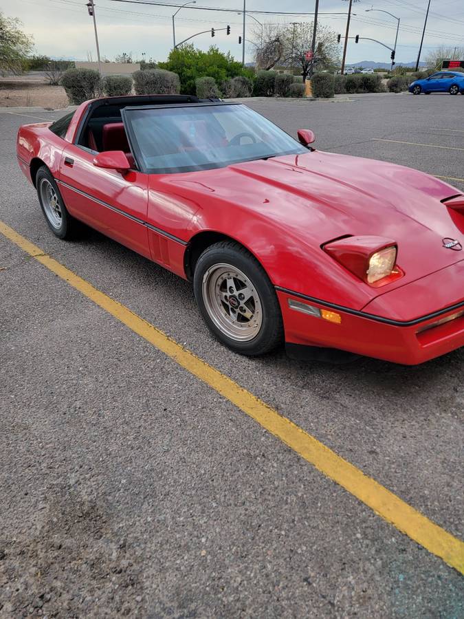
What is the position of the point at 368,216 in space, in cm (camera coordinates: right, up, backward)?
(72, 49, -239)

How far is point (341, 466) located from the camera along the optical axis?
1.96m

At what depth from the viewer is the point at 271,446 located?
208cm

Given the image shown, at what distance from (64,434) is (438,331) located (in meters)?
1.83

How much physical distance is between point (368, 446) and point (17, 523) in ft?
4.90

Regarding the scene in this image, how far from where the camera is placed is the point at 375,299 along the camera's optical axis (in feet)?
6.58

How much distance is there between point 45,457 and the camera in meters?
2.04

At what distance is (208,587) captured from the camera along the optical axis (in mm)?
1509

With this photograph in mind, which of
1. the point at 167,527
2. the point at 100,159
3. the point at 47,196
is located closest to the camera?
the point at 167,527

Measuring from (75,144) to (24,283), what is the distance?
129 cm

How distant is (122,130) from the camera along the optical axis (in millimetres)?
3822

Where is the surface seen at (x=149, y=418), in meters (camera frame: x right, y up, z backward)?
(-0.41, -0.54, -2.26)

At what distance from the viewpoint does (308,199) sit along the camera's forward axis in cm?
250

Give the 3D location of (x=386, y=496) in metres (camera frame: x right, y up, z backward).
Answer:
(0.62, -0.75, -1.82)

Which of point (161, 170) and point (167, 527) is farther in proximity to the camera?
point (161, 170)

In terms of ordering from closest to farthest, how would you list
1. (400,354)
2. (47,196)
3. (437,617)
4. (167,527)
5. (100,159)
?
(437,617) → (167,527) → (400,354) → (100,159) → (47,196)

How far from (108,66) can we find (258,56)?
2110 centimetres

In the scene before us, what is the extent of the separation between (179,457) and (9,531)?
27.8 inches

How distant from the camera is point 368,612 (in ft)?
4.68

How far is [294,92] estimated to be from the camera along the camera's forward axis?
28000mm

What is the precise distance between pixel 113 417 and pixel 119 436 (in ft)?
0.46

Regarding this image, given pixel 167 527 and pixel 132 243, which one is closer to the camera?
pixel 167 527
